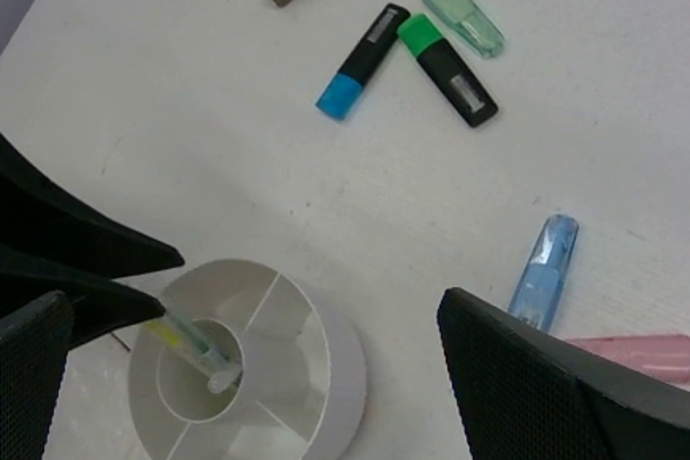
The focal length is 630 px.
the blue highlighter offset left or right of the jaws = right: 18.2 cm
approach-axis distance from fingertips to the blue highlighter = 14.7 cm
